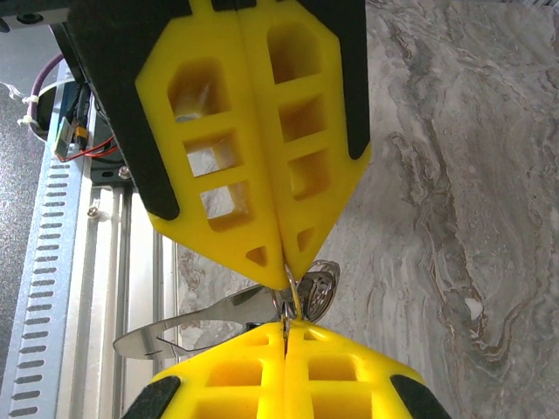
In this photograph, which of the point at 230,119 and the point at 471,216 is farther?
the point at 471,216

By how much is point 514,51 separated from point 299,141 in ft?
2.214

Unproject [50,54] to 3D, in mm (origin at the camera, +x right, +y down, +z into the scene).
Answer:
(-278, -188, 408)

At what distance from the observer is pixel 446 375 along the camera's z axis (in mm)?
311

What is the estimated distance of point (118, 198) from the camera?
1.114ft

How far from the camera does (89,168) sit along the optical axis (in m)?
0.348

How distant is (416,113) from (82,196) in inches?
16.43

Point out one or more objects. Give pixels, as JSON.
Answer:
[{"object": "keyring", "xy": [219, 313]}, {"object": "key", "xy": [320, 291]}]

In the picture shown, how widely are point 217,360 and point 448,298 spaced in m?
0.336

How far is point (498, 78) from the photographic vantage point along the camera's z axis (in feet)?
1.717

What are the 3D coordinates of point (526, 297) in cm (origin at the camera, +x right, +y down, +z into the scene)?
(26.2, 9.3, 36.0)

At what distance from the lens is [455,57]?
0.532 m

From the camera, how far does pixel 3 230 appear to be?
0.310 metres

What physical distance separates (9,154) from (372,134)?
403 mm

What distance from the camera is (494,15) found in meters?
0.607

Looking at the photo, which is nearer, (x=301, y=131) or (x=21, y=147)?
(x=301, y=131)

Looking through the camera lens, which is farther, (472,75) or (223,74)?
(472,75)

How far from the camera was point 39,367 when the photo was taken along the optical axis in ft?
0.875
